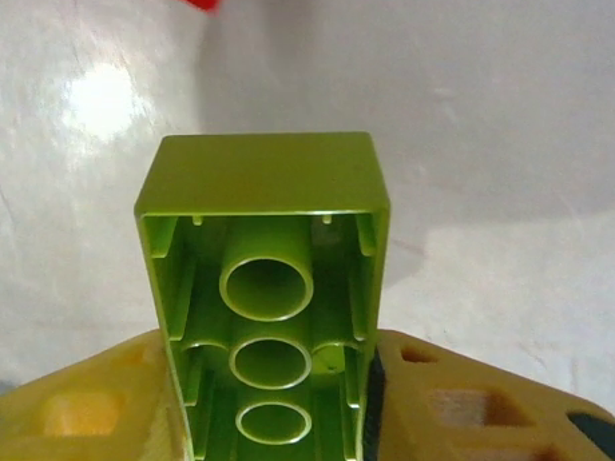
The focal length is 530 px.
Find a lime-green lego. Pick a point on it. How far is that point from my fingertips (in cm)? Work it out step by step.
Where the fingertips would meet: pixel (274, 361), depth ~ 9.3 cm
Lime-green lego: pixel (265, 227), depth ~ 7.5 cm
Ahead = object depth - fingertip depth = 7.5 - 9.3 = -1.8 cm
Right of the fingertips ~ -0.2 cm
Down from the fingertips ~ -2.6 cm
Straight-line distance = sqrt(ahead**2 + right**2 + down**2) = sqrt((-1.8)**2 + (-0.2)**2 + (-2.6)**2) = 3.2 cm
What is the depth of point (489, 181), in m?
0.108
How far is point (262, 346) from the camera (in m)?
0.086
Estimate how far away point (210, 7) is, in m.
0.069
